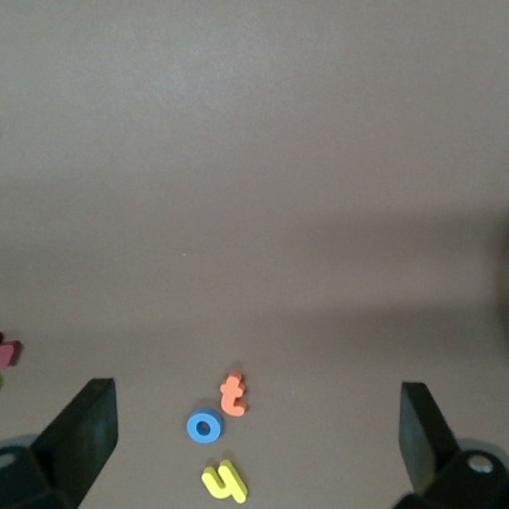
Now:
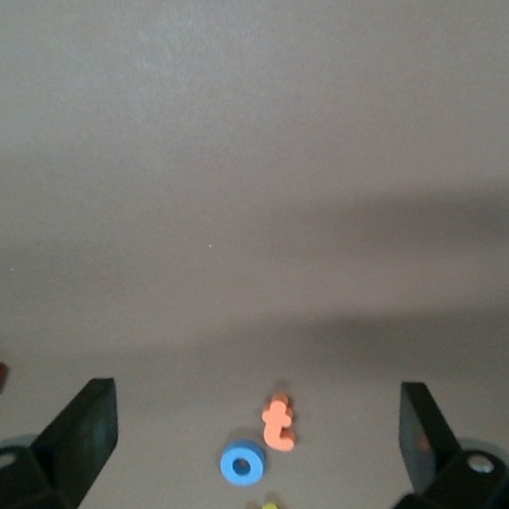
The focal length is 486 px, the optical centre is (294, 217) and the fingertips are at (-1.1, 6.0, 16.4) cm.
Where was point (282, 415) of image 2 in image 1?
[235, 388]
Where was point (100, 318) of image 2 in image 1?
[97, 308]
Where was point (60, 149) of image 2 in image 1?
[72, 175]
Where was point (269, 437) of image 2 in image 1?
[225, 405]
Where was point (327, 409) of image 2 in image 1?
[271, 384]
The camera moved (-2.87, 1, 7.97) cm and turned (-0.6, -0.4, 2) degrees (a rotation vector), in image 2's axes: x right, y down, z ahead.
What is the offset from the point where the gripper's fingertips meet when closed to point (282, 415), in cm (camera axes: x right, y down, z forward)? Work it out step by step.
In image 1: (235, 388)
Lens distortion: small
With the camera's turn undone = (235, 388) rotated by (0.6, 0.4, -2) degrees = (245, 384)
Disparity in x = 245 - 282 = -37 px
Pixels from centre = 245 - 294 = -49 px
Depth = (focal length * move right - pixels from centre * move ahead) / disparity = (486 * (-2.87) - (-49) * 7.97) / (-37) = (-1394.82 - (-390.53)) / (-37) = -1004.29 / (-37) = 27.1 cm
Right of the camera = (x - centre x) * depth / focal length = (282 - 294) * 27.1 / 486 = -0.7 cm
Down from the camera = (y - centre y) * depth / focal length = (415 - 217) * 27.1 / 486 = 11.0 cm
From the fingertips = (right, down, depth) - fingertips = (-0.7, 11.0, 27.1) - (-1.1, 6.0, 16.4) = (0.4, 5.0, 10.7) cm
Between the fingers? no
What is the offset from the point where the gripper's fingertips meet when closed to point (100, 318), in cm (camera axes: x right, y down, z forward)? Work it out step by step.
In image 1: (97, 308)
Lens distortion: small, but the shift is too small to rely on once the turn is undone
Estimated depth ~ 27.7 cm
Right of the camera = (x - centre x) * depth / focal length = (100 - 294) * 27.7 / 486 = -11.1 cm
Down from the camera = (y - centre y) * depth / focal length = (318 - 217) * 27.7 / 486 = 5.8 cm
From the fingertips = (right, down, depth) - fingertips = (-11.1, 5.8, 27.7) - (-1.1, 6.0, 16.4) = (-10.0, -0.2, 11.3) cm
Between the fingers? no
